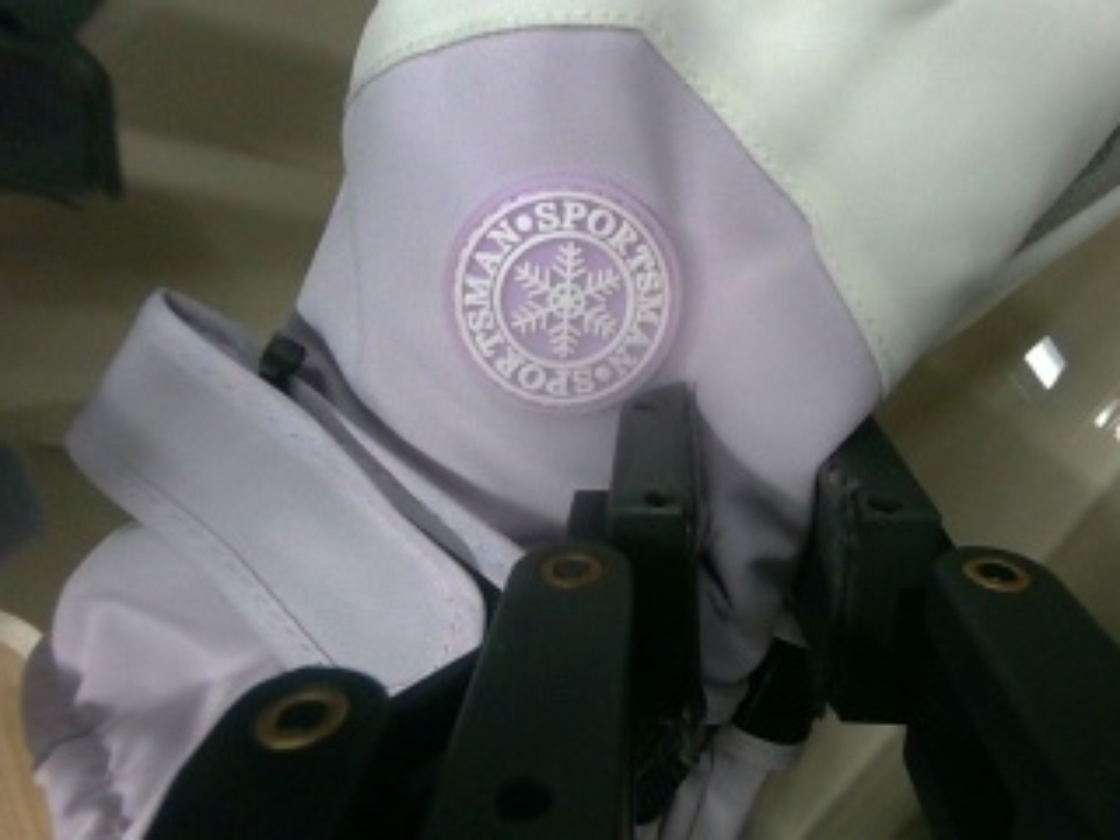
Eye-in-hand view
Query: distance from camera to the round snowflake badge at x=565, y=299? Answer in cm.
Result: Approximately 8.2 cm.
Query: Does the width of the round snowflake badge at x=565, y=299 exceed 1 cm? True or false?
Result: True.
